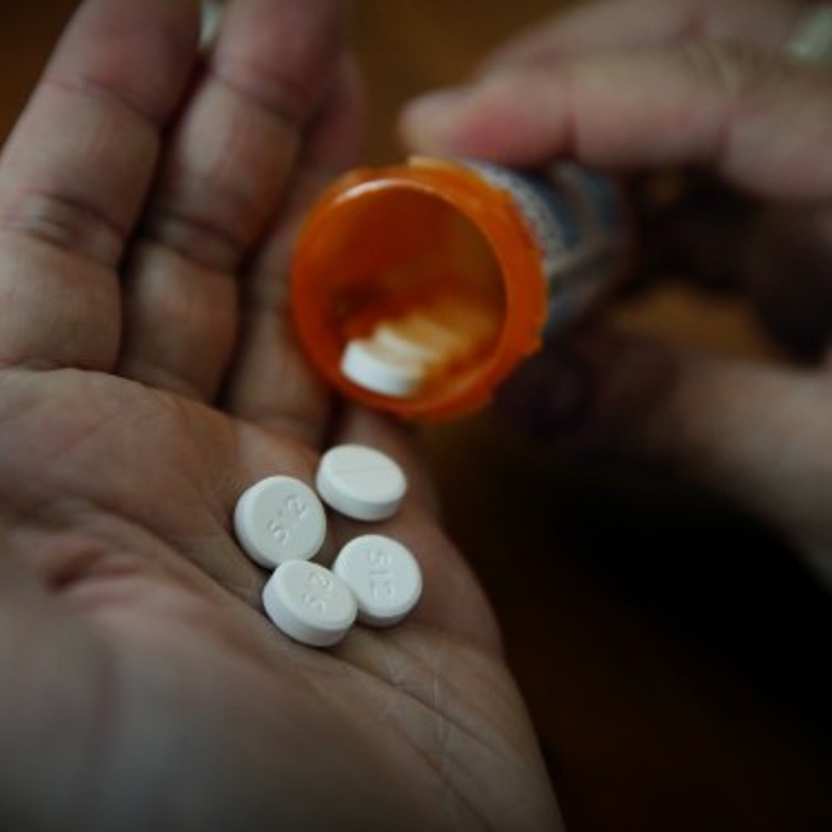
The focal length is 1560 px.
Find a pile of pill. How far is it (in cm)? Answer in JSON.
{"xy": [302, 535], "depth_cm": 17.4}
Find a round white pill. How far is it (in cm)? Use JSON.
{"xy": [309, 604], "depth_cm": 16.4}
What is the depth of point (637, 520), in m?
0.233
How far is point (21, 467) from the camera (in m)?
0.155
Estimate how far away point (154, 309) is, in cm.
18.7
